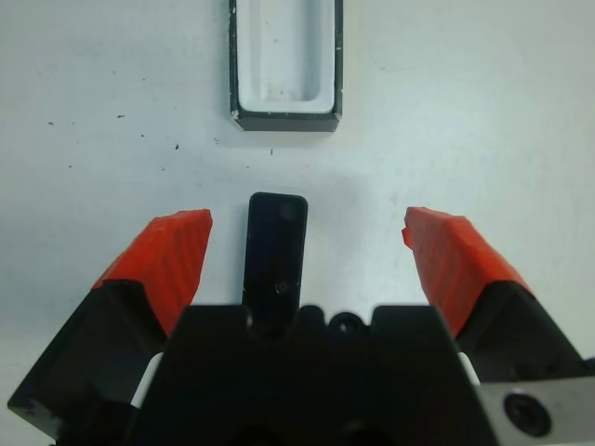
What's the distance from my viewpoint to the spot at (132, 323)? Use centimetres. 7.5 centimetres.
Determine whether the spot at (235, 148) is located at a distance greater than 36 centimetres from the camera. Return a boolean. False
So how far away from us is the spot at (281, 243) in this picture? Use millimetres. 134 millimetres.
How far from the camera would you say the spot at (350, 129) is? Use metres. 0.147 metres.
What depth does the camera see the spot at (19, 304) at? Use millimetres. 146 millimetres.
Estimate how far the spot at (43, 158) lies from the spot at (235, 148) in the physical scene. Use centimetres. 9.8 centimetres.
